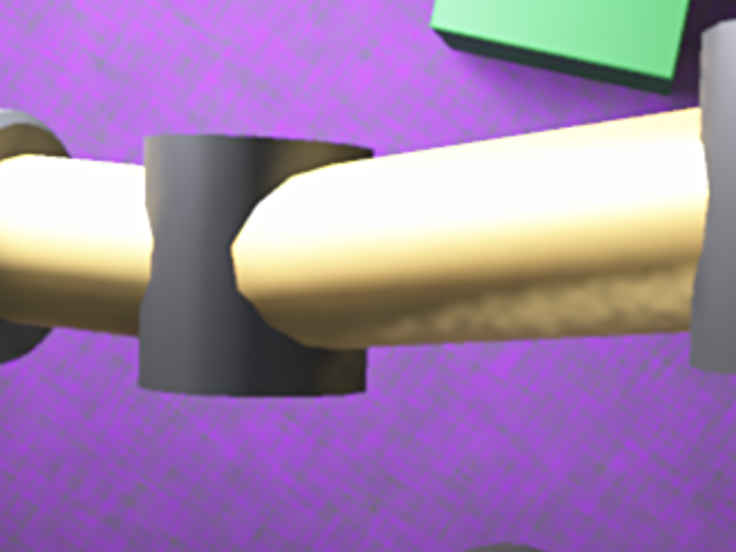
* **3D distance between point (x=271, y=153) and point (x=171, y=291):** 42 mm
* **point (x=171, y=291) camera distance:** 375 mm
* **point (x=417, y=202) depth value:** 327 mm
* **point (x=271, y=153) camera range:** 368 mm
